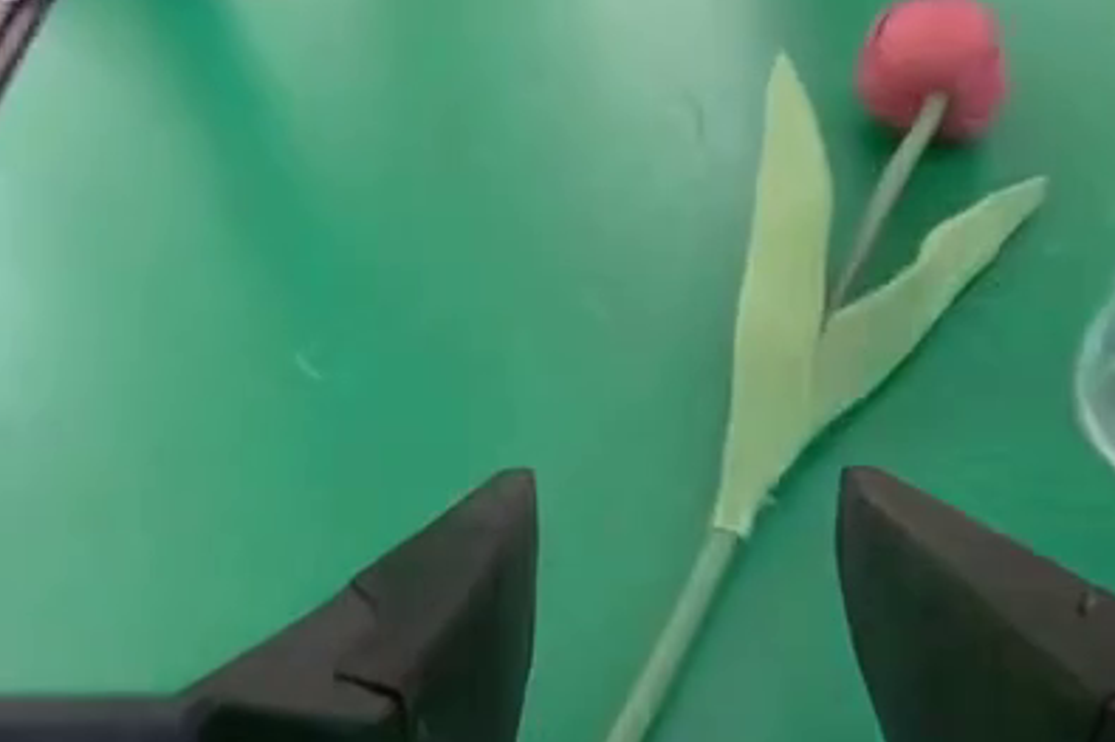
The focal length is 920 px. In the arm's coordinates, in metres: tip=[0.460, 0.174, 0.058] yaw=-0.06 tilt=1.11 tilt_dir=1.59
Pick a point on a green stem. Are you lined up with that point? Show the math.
Green stem: at (650, 692)
Spot straight below the gripper: (721, 719)
Gap right in the picture ≈ -0.011 m
Gap up in the picture ≈ 0.002 m
Picture right, in the arm's axes = (cos(yaw), sin(yaw)) = (cos(-0.06), sin(-0.06)) = (0.998, -0.060)
Picture up, in the arm's axes = (-sin(yaw), cos(yaw)) = (0.060, 0.998)
Move = gap right × picture right + gap up × picture up = -0.011 × (0.998, -0.060) + 0.002 × (0.060, 0.998) = (-0.011, 0.003) m
New position = tip + move = (0.460, 0.174) + (-0.011, 0.003) = (0.449, 0.177) m
Distance to move = √((-0.011)² + 0.003²) = 0.011 m
Lined up (within 0.02 m)? 0.011 < 0.02, so yes
